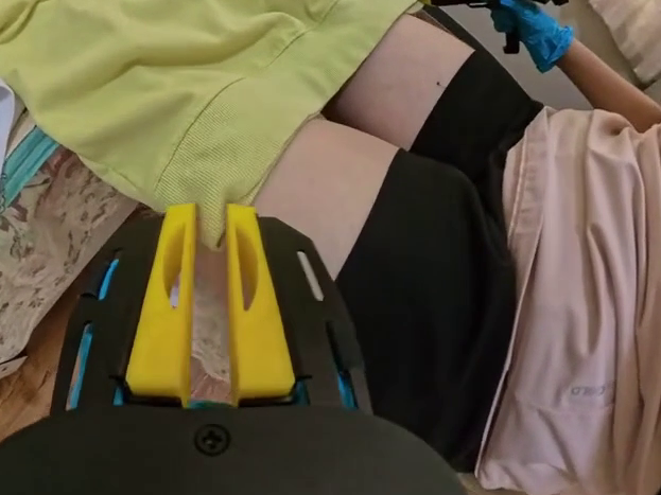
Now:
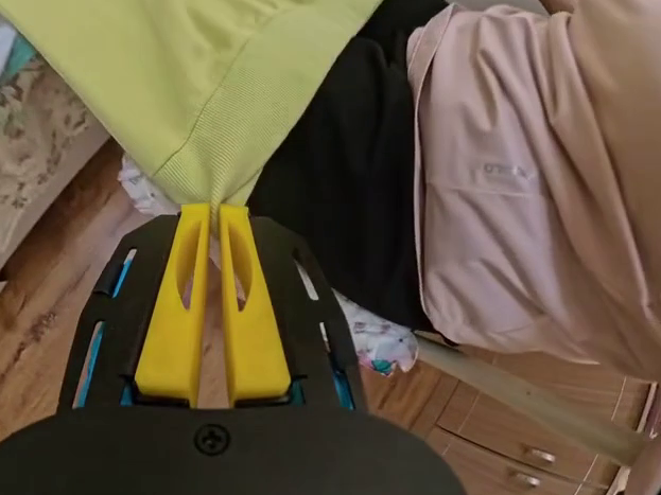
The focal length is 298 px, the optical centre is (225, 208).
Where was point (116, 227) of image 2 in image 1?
hidden
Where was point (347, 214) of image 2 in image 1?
[420, 414]
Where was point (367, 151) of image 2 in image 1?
[457, 358]
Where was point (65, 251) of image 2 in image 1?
hidden
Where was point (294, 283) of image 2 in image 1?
on the gripper
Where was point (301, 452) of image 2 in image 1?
on the gripper
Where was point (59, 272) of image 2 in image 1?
hidden
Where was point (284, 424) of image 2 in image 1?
on the gripper
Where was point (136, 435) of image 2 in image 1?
on the gripper
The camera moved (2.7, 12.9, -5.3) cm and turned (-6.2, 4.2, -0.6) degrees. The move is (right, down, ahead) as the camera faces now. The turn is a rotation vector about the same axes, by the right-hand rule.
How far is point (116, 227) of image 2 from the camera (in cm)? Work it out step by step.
Match in image 1: hidden, so can't triangulate
Depth ~ 83.3 cm
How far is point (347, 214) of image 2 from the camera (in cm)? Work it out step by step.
Match in image 1: (420, 414)
Lens distortion: too large to triangulate
Depth ~ 23.6 cm
